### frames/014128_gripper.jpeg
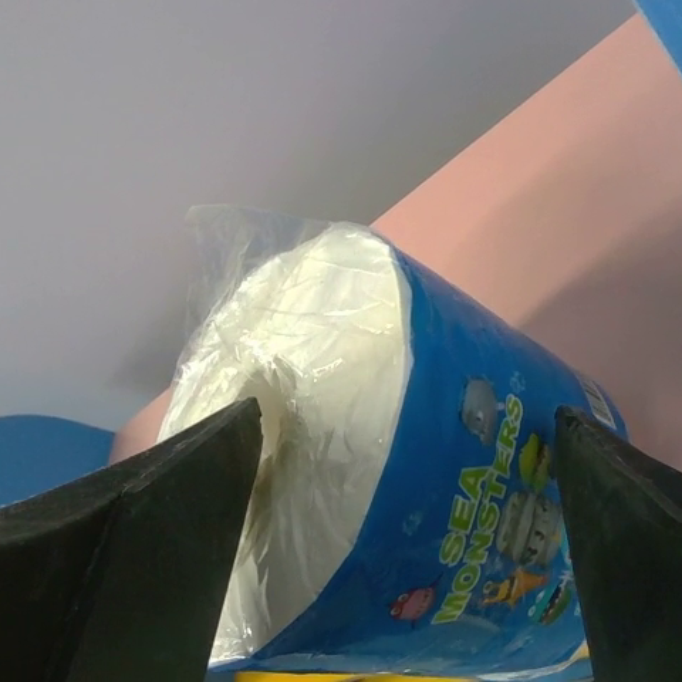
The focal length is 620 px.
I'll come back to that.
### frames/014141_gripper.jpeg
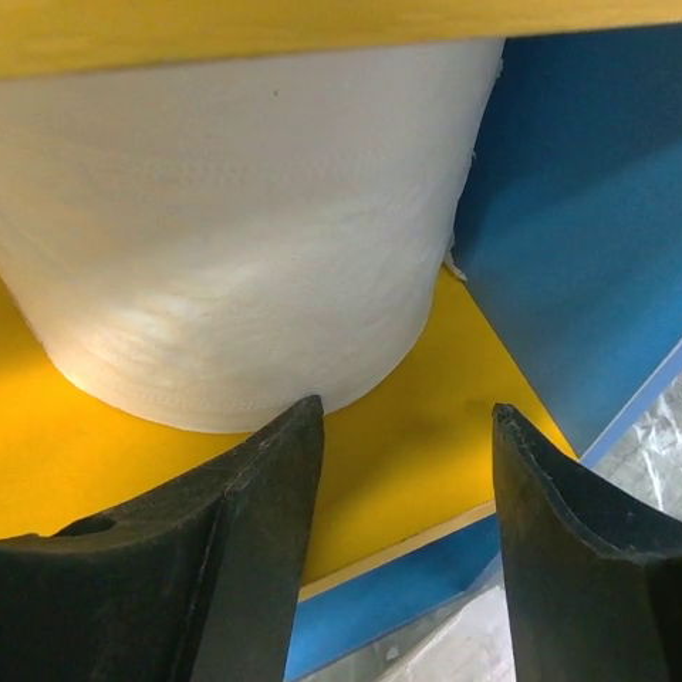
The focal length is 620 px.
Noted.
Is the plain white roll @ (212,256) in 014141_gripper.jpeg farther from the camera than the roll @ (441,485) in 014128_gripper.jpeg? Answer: no
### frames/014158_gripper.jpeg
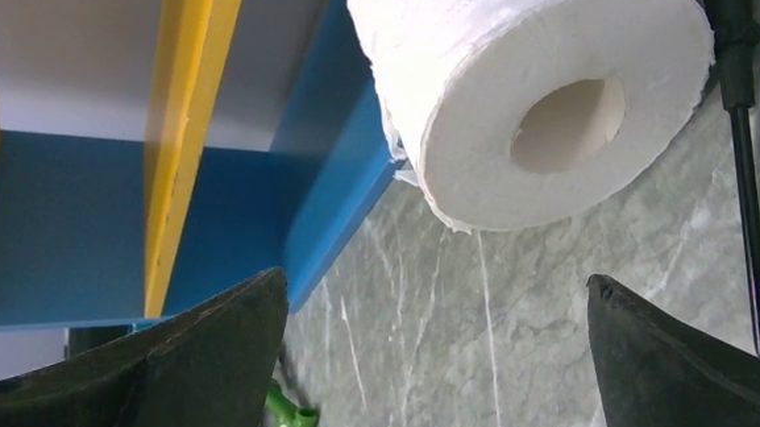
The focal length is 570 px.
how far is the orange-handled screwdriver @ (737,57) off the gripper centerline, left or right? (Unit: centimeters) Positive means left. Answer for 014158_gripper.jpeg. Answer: -9.4
